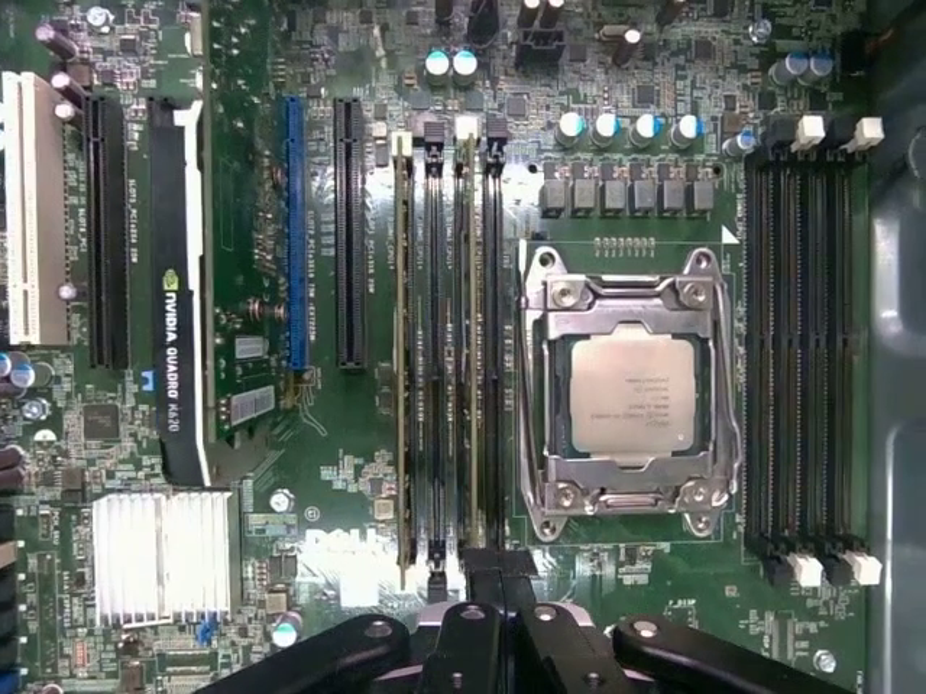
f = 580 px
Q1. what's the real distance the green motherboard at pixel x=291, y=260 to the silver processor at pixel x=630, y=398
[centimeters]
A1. Going straight from the green motherboard at pixel x=291, y=260 to the silver processor at pixel x=630, y=398 covers 12.2 cm.

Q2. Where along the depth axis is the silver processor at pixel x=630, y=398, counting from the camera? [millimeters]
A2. The silver processor at pixel x=630, y=398 appears at a camera distance of 196 mm.

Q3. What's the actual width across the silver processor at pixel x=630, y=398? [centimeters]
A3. The silver processor at pixel x=630, y=398 is approximately 4.4 cm in width.

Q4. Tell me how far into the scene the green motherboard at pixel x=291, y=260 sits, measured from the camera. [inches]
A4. The green motherboard at pixel x=291, y=260 lies at roughly 7.4 in from the camera.

